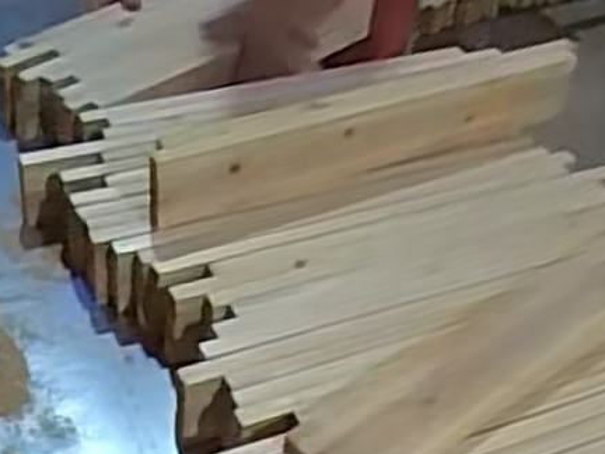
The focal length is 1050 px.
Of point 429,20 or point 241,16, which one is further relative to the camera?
point 429,20

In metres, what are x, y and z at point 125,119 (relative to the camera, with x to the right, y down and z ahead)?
(-0.187, -0.113, 1.108)

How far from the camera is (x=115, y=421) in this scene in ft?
2.892

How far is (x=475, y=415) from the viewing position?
82.2 centimetres

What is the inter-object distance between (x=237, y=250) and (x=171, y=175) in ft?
0.299

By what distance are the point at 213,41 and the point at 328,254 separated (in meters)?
0.420

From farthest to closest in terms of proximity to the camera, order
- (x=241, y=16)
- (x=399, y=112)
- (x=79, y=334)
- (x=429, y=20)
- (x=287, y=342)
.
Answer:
(x=429, y=20), (x=241, y=16), (x=399, y=112), (x=79, y=334), (x=287, y=342)

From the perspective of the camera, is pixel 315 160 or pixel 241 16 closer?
pixel 315 160

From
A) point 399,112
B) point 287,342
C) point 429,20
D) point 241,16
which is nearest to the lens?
point 287,342

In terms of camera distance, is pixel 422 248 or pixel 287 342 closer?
pixel 287 342

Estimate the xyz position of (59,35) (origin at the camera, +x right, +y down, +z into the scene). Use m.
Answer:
(-0.275, -0.216, 1.190)

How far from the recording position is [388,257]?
98.3 cm

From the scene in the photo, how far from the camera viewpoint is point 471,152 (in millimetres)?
1133

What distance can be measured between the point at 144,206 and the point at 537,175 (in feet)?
1.381

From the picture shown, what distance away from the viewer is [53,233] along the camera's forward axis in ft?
3.430

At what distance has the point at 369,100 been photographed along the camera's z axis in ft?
3.498

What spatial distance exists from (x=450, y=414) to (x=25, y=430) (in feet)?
1.155

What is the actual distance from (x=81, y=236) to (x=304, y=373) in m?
0.288

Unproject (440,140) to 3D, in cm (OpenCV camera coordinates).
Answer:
(14.5, -9.0, 111.4)

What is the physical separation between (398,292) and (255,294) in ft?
0.427

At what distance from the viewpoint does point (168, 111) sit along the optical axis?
112.6 centimetres

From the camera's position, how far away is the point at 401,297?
94.1cm

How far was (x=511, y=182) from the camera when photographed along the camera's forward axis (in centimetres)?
111.0
